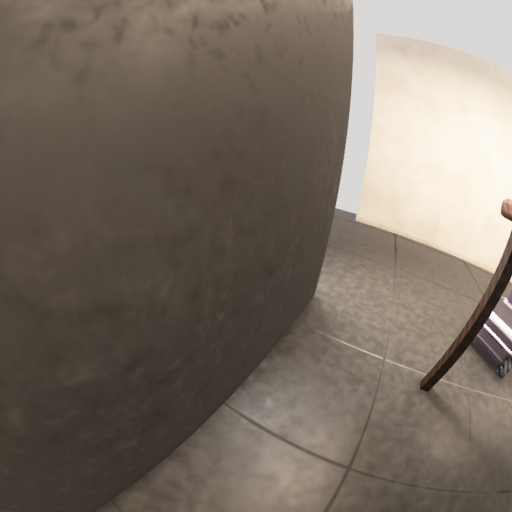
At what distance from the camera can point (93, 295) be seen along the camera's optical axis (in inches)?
7.14

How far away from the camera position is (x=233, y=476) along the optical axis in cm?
37.4

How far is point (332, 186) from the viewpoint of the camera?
2.589ft

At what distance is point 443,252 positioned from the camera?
6.522 feet

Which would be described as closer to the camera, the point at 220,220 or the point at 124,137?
the point at 124,137

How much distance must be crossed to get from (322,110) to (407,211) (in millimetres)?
2331

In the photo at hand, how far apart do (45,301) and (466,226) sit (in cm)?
315.6

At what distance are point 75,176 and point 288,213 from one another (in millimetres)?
449

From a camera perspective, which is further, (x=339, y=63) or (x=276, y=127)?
(x=339, y=63)

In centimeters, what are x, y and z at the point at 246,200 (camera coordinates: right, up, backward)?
(-1.6, 9.2, -35.8)

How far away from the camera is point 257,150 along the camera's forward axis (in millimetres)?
335

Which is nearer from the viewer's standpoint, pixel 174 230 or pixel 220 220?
pixel 174 230

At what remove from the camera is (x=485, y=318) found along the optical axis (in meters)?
0.398

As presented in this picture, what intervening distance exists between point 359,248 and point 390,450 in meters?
1.623

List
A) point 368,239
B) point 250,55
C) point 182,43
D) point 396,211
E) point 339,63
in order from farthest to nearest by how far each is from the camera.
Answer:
point 396,211, point 368,239, point 339,63, point 250,55, point 182,43

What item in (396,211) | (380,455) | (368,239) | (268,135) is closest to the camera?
(268,135)

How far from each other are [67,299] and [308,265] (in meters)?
0.779

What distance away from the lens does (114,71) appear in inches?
4.58

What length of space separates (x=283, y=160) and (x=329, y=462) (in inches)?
31.66

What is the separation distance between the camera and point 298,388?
0.659 m

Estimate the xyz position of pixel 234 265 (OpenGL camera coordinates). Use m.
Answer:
(-0.039, -0.017, -0.393)

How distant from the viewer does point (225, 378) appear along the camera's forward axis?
0.531 m

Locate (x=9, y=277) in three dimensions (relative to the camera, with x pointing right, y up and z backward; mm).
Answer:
(-205, -18, -99)
